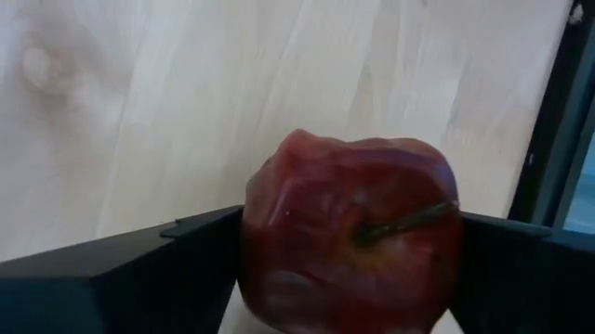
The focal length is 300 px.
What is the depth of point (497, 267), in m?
0.07
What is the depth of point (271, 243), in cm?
7.6
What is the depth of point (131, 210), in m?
0.13
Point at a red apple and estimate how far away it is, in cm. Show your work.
Pixel: (351, 227)
Endpoints: (242, 227), (459, 244)
Size in the image = sqrt((459 - 242)^2 + (244 - 227)^2) = 218 px
Real size ≈ 5.8 cm
Distance from the camera = focal length * real size / size in the image = 300 * 5.8 / 218 = 8.0 cm
